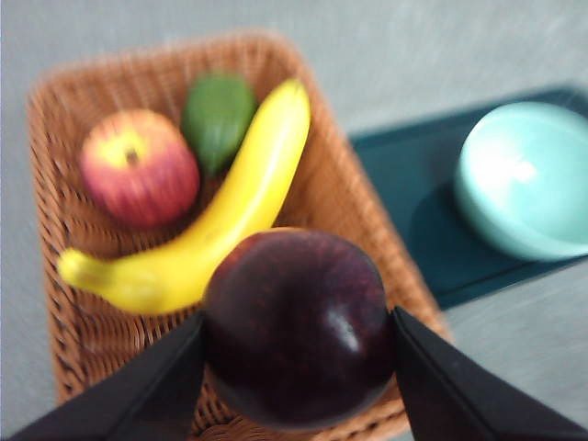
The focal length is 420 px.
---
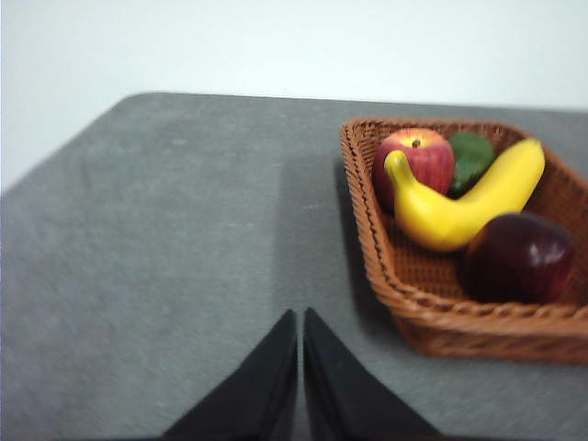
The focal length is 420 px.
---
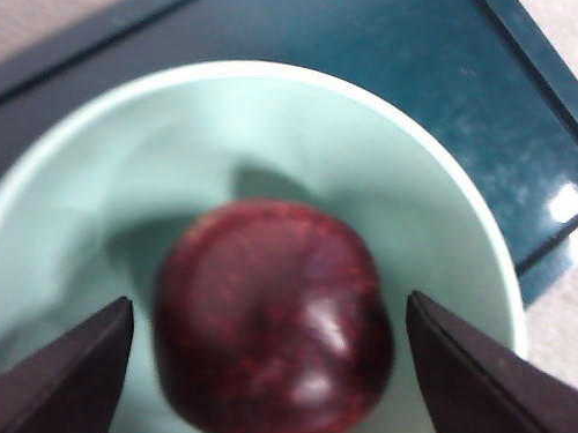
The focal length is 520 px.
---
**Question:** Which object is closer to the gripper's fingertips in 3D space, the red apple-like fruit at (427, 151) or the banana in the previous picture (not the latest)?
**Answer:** the banana

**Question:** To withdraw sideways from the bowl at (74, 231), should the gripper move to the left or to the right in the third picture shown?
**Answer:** right

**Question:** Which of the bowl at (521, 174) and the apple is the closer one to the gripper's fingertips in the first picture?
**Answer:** the apple

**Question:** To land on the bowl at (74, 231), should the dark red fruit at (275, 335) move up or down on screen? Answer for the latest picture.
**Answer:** up

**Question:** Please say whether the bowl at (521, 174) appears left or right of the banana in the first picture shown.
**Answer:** right

